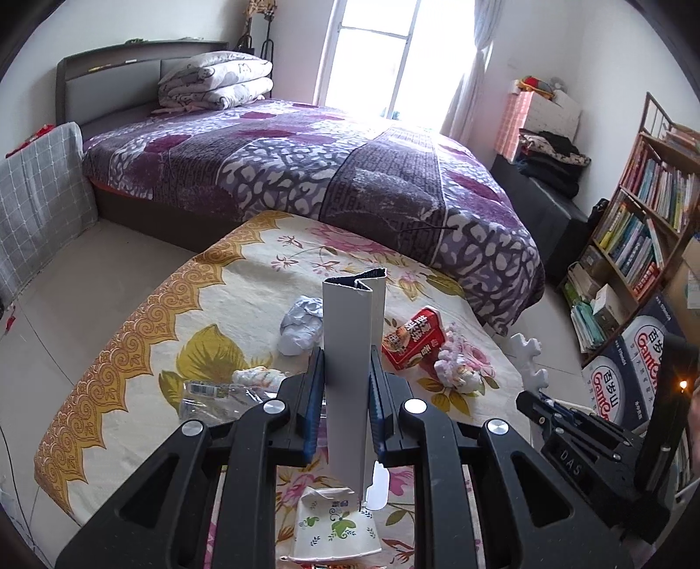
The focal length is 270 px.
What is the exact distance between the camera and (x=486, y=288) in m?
0.544

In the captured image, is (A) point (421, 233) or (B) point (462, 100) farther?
(B) point (462, 100)

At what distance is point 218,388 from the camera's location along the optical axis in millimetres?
226

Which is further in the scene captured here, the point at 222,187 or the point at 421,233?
the point at 222,187

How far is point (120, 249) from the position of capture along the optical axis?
74.6 centimetres

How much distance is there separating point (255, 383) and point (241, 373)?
0.065 feet

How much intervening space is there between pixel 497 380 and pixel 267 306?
0.366m

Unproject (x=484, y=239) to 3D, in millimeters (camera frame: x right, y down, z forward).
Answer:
(304, -109, 526)

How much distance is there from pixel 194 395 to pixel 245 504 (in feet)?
0.738

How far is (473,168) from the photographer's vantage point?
3.062ft

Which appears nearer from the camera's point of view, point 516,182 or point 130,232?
point 130,232

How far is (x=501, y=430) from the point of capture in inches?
2.38

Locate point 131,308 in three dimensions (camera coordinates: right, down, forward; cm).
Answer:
(-61.3, 5.4, 59.8)

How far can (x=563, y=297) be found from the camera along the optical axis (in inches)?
42.05

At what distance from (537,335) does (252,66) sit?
213.6cm

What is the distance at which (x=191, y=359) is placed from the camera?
0.292 meters

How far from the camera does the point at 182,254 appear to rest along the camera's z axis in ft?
2.586

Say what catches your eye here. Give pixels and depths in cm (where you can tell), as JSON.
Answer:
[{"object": "white scalloped foam strip", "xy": [523, 346]}, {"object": "flattened white cardboard box", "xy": [354, 349], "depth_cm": 10.2}, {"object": "crushed clear plastic bottle", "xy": [218, 391]}, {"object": "floral cloth", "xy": [145, 349], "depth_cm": 27.9}, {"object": "red snack carton", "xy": [415, 339], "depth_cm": 32.8}]
